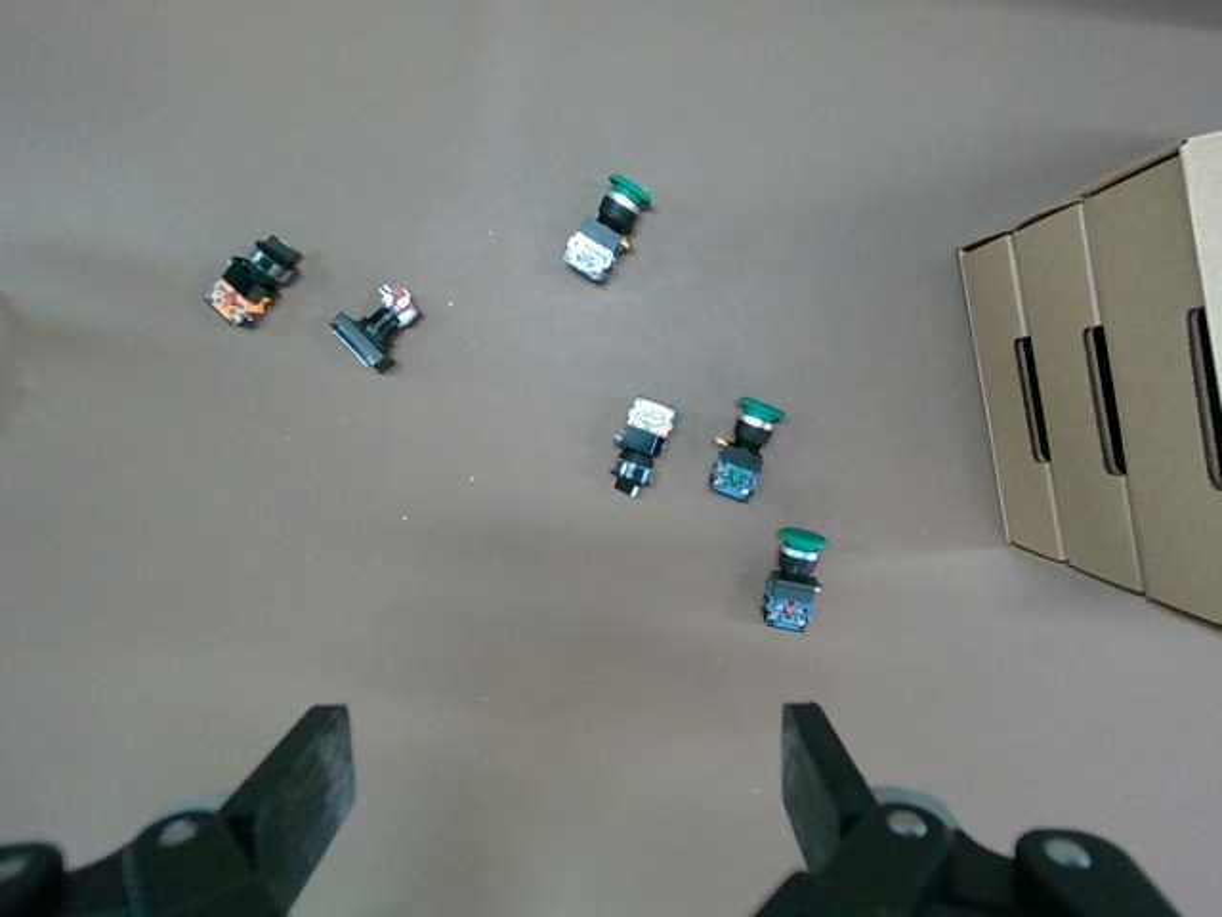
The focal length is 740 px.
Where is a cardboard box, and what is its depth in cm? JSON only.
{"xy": [1066, 329], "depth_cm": 45.1}
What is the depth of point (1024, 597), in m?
0.594
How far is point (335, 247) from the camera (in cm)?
60.5
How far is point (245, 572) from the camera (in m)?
0.634
